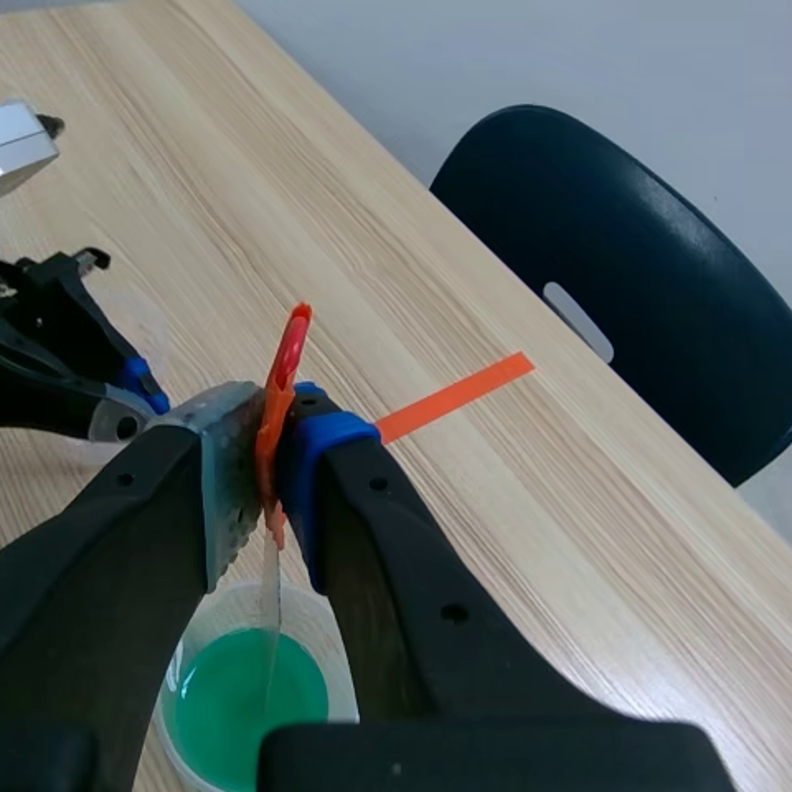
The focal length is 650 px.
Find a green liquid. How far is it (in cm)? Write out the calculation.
Pixel: (220, 725)
Opposite edges: (186, 759), (300, 647)
Size in pixels = √((300 - 186)² + (759 - 647)²) = 160 px
Real size ≈ 7.8 cm
Distance from the camera = focal length × real size / size in pixels = 650 × 7.8 / 160 = 31.7 cm
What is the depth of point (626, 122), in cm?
94.5
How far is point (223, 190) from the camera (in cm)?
60.1
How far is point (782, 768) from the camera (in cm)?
37.9
